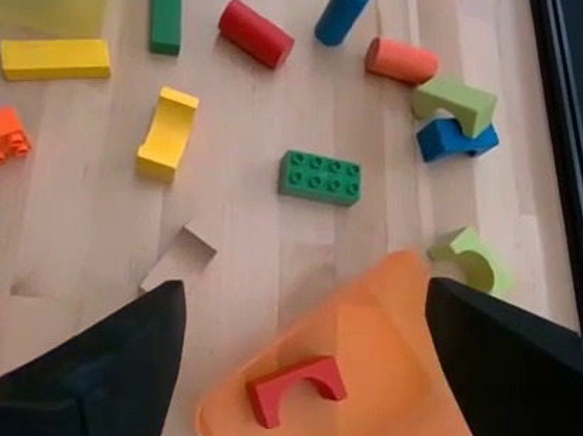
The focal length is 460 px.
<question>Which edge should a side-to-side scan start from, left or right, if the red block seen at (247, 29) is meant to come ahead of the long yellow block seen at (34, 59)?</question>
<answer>right</answer>
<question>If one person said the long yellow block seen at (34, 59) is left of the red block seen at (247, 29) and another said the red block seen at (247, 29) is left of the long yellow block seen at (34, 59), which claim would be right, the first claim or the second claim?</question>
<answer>the first claim</answer>
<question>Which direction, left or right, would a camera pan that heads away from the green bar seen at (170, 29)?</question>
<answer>right</answer>
